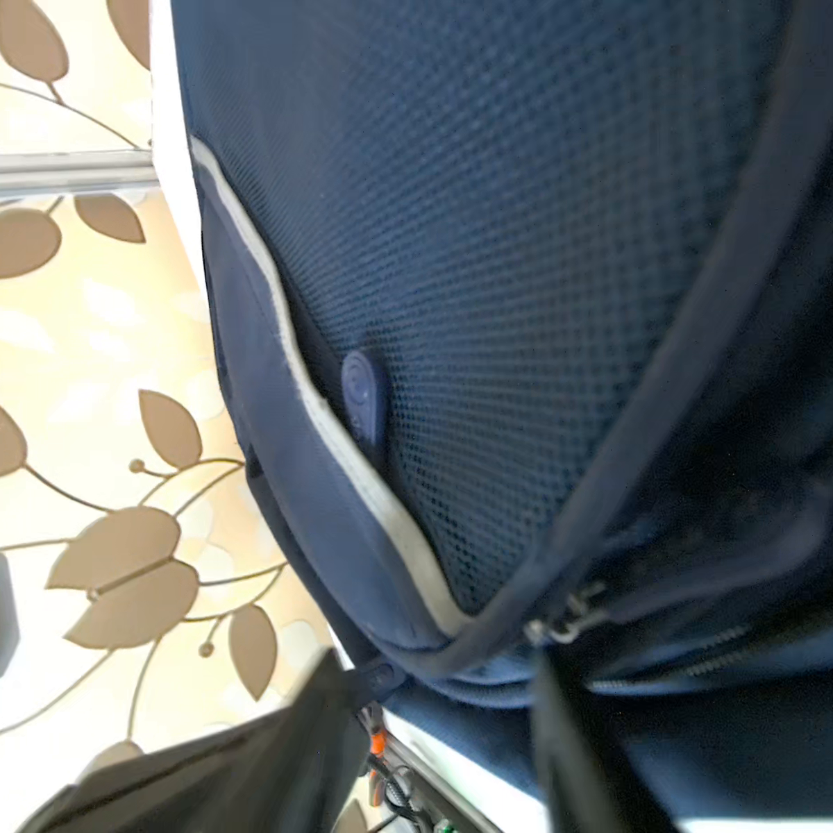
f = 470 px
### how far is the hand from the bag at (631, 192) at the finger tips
8.7 centimeters, roughly.

